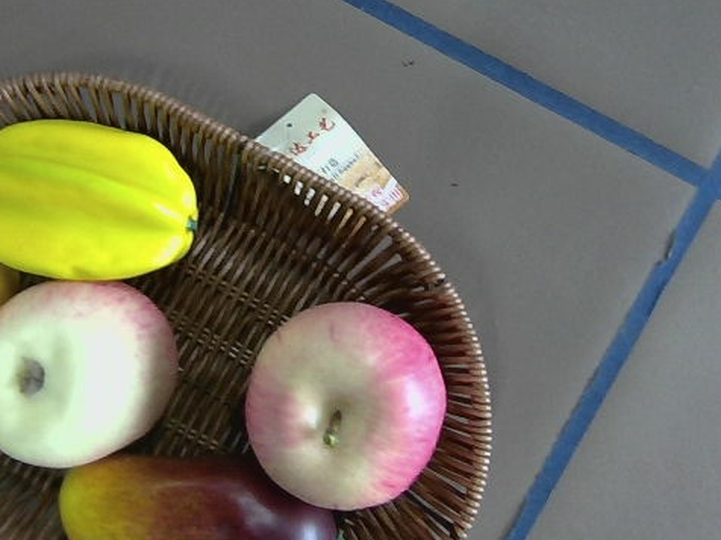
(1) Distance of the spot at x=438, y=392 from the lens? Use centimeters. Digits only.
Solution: 27.6
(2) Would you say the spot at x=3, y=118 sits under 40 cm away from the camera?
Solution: Yes
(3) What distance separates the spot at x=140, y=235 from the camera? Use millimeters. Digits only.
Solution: 284
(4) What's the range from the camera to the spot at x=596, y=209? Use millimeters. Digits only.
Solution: 341
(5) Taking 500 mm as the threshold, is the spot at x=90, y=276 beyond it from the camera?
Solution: No
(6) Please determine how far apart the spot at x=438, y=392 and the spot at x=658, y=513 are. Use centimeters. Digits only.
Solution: 14.8
